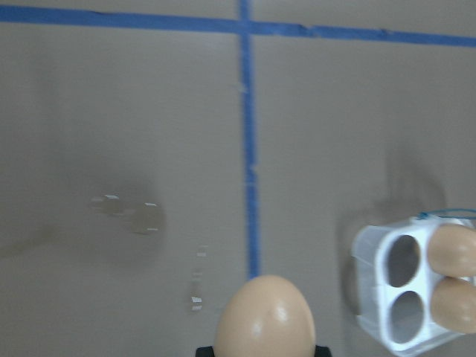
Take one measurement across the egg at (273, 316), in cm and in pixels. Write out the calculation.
Real size ≈ 4.1 cm
Opposite edges: (222, 316), (312, 316)
Apparent size = 312 − 222 = 90 px
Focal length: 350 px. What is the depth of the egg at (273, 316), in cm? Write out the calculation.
Distance = focal length × real size ÷ apparent size = 350 × 4.1 ÷ 90 = 15.9 cm
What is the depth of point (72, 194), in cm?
21.7
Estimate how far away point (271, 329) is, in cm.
14.3
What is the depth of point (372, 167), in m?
0.298
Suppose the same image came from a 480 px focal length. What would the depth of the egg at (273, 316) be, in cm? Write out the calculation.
Distance = focal length × real size ÷ apparent size = 480 × 4.1 ÷ 90 = 21.9 cm
